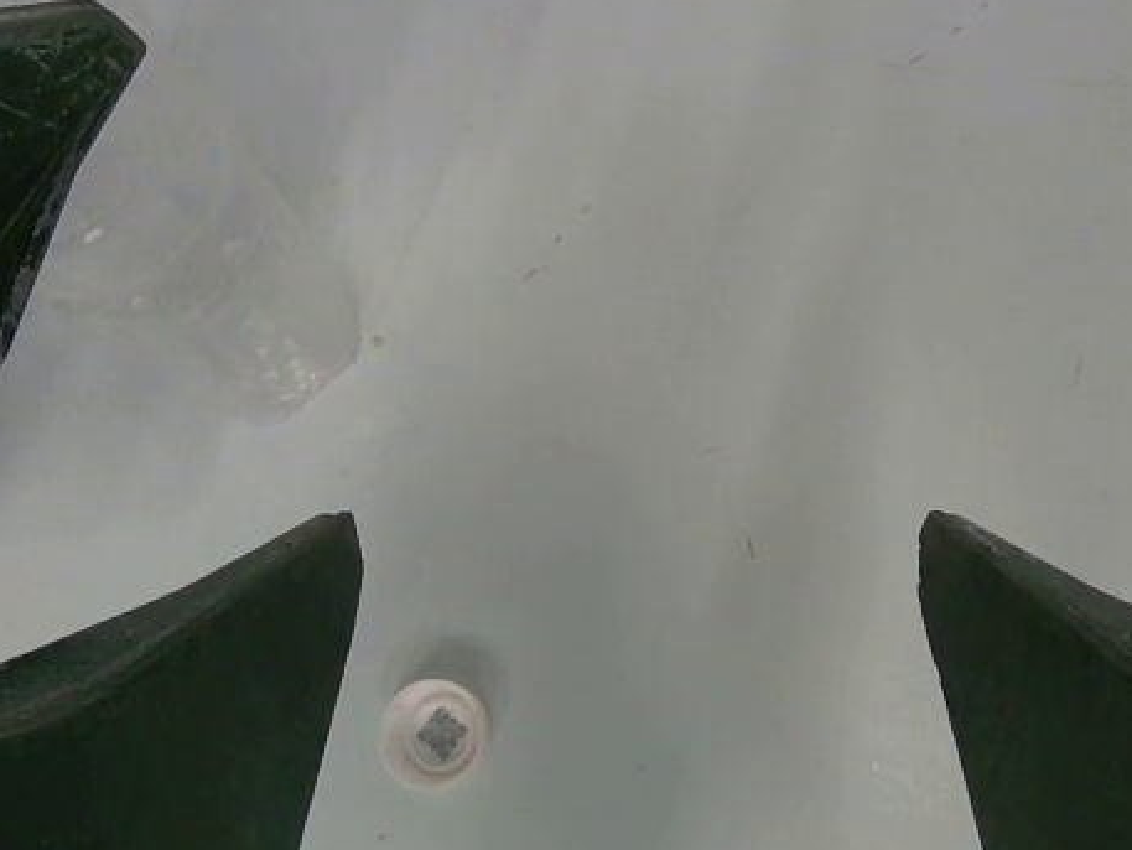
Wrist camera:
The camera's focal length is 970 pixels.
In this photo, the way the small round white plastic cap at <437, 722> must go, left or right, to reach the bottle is left.
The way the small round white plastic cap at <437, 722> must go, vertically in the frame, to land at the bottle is up.
